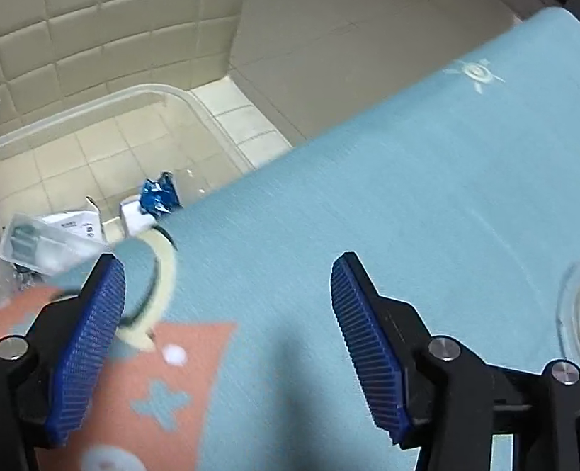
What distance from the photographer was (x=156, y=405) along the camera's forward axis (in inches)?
5.48

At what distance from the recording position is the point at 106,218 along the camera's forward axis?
0.48 meters

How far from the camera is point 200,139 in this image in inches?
15.71

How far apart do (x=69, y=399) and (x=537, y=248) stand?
0.23 metres

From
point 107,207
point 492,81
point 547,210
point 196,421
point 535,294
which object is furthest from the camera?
point 107,207

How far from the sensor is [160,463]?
130 millimetres

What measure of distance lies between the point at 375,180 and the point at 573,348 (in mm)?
142

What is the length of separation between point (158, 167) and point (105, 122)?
0.308 ft

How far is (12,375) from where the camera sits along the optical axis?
6.5 cm

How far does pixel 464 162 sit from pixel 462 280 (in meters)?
0.07

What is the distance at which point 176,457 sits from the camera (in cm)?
13.3

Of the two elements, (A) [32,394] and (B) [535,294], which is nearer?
(A) [32,394]

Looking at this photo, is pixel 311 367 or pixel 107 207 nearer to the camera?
pixel 311 367

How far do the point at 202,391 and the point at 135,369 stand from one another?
2.4 centimetres

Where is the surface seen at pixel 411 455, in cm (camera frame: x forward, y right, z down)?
(15.1, 4.9, 8.7)

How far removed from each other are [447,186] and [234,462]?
16.4 centimetres

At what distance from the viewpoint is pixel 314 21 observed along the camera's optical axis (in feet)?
4.96

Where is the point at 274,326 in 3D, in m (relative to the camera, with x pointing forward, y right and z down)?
(0.164, -0.005, 0.034)

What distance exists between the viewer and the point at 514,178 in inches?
9.18

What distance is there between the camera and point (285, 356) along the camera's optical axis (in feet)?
0.52

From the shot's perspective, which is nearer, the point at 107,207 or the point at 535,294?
the point at 535,294

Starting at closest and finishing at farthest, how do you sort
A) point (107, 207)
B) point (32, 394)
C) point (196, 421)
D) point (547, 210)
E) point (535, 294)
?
point (32, 394) < point (196, 421) < point (535, 294) < point (547, 210) < point (107, 207)

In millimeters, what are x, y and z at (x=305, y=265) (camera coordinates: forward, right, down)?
(179, 6, 12)
